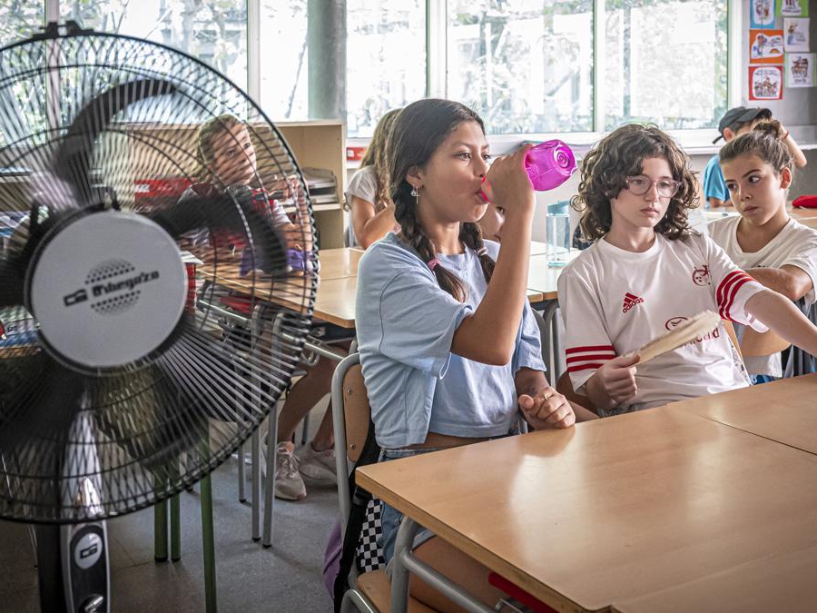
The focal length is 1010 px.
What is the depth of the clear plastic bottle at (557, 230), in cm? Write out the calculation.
Edges: (559, 201), (558, 267)
Physical span ~ 21.8 cm
Apparent span = sqrt((559 - 558)**2 + (267 - 201)**2) = 66 px
Depth = focal length * physical span / apparent span = 1010 * 21.8 / 66 = 333.6 cm
